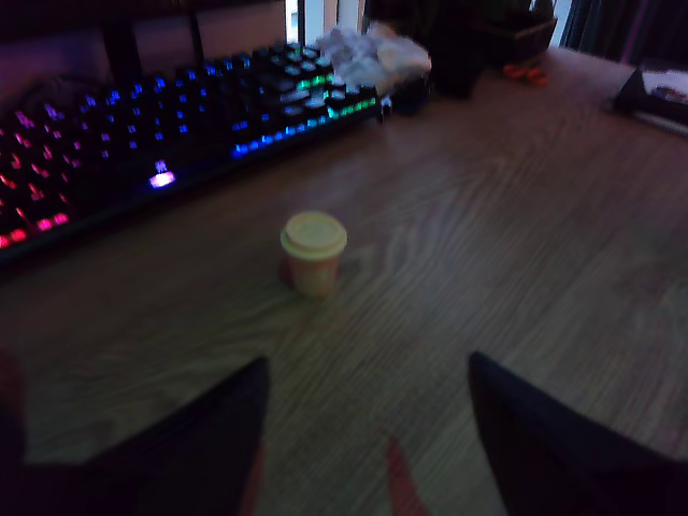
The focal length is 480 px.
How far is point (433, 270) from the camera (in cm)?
30.6
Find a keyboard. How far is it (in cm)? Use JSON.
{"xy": [89, 160], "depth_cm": 31.1}
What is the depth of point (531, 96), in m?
0.525
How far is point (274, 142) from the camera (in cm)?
37.4
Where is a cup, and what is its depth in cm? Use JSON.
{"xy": [314, 239], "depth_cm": 25.9}
